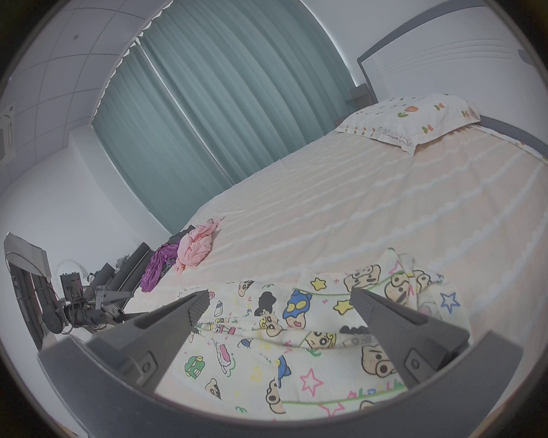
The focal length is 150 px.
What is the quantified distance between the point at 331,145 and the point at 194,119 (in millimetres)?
1477

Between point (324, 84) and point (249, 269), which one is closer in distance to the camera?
point (249, 269)

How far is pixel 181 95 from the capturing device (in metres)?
1.176

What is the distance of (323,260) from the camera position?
0.246 meters

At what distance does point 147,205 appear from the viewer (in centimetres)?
204.0

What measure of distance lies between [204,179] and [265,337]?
1870 mm

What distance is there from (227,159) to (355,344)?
1769 mm

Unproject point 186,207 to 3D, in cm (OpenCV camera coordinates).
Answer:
(-125.0, -16.0, 198.0)

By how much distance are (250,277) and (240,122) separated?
153.9 cm

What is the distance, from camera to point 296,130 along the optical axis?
53.51 inches

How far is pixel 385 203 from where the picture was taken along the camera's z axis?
259 mm

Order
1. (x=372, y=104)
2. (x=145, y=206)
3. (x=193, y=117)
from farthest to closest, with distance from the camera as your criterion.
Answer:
(x=145, y=206) > (x=193, y=117) > (x=372, y=104)

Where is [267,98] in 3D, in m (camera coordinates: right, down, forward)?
(-0.062, -1.148, 1.201)

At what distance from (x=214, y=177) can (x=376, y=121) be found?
65.84 inches

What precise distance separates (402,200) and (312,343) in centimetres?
28.8

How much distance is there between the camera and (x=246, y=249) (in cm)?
41.3

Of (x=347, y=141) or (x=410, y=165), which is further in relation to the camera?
(x=347, y=141)

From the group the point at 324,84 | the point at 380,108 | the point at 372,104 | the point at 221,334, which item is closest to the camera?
the point at 221,334

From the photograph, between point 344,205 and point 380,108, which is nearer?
point 344,205

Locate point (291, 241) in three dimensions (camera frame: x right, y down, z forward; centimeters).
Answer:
(3.8, 5.1, 33.5)

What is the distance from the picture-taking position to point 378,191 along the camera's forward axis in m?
0.294

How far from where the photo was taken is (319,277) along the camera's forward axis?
210mm

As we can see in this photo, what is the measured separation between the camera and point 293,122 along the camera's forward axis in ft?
4.317
